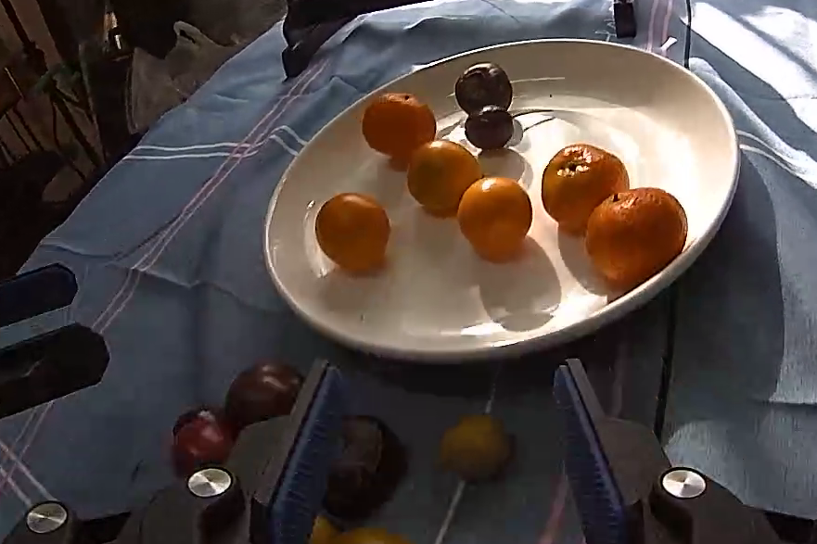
Given that the white plate at (438, 304) won't move, must the orange at (639, 229) go left or right to reach it?
left

Is the orange at (639, 229) too wide to be grasped by fingers that can open only to 6 cm?
No.

